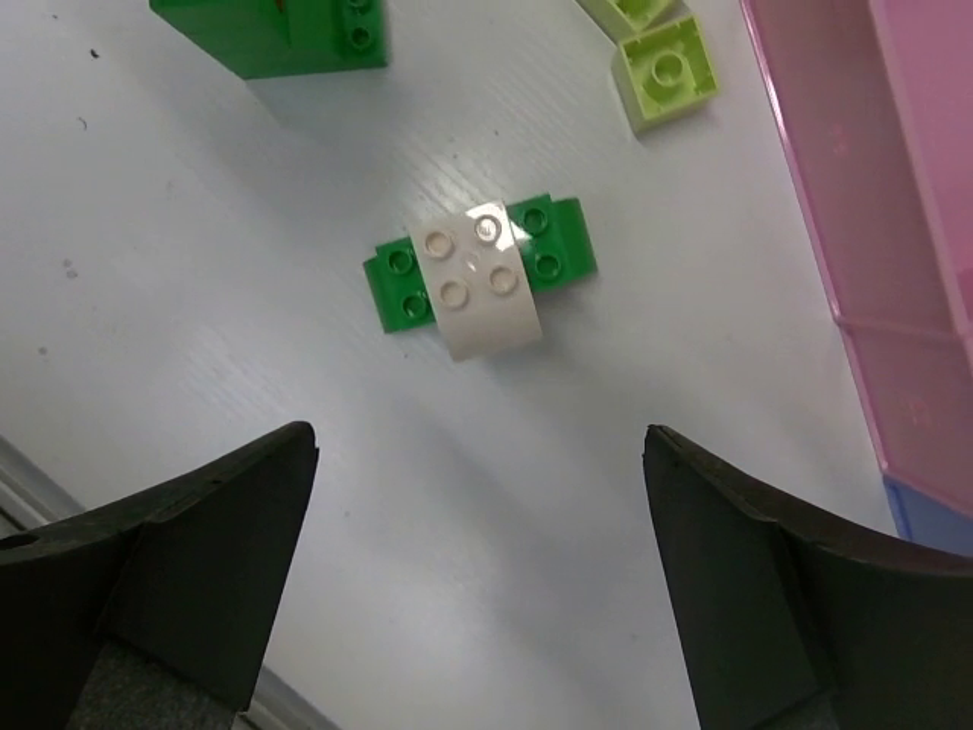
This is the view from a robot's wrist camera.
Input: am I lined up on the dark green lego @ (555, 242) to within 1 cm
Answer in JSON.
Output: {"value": false}
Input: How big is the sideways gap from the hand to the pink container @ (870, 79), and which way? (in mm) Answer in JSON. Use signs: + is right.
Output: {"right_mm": 124}
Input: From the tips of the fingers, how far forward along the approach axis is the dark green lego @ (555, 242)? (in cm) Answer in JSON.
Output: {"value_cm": 8.1}
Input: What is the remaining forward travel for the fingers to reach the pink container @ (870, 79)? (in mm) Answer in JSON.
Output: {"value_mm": 110}
